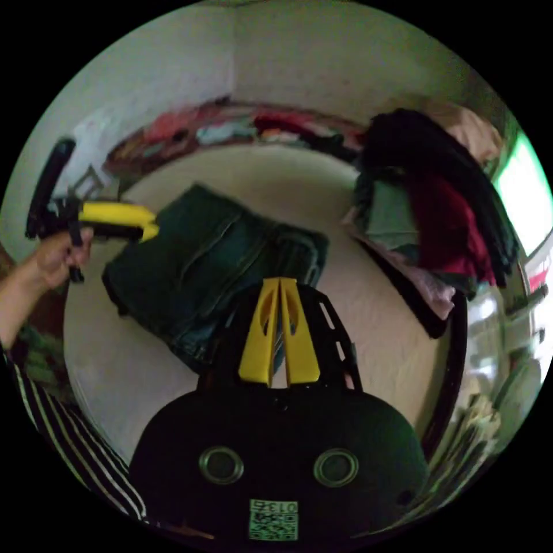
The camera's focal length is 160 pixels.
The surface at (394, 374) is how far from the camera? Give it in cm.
Approx. 23.2 cm
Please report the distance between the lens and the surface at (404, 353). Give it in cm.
Approx. 24.5 cm
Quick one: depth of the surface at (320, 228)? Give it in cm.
Approx. 35.0 cm
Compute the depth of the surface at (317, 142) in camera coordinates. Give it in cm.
Approx. 57.4 cm
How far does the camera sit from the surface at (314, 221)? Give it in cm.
Approx. 35.8 cm
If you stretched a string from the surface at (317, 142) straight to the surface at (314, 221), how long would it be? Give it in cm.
Approx. 55.1 cm
